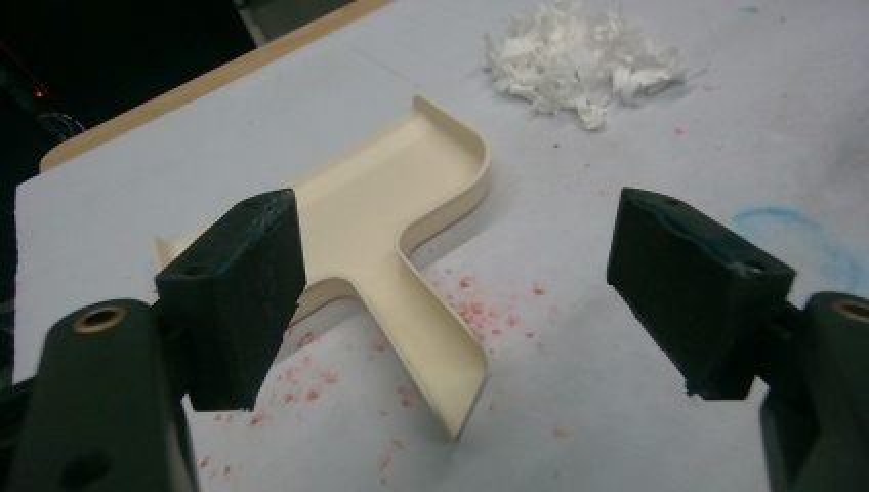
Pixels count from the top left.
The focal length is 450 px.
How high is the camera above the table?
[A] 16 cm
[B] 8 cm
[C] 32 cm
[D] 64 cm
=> A
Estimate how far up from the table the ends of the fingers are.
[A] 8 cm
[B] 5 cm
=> A
